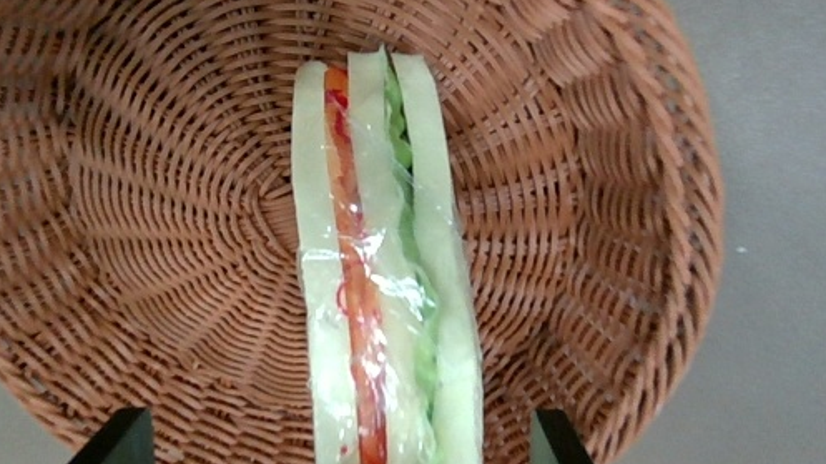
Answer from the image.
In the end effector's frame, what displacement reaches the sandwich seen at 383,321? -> right: 0.3 inches / up: 0.7 inches / forward: 0.9 inches
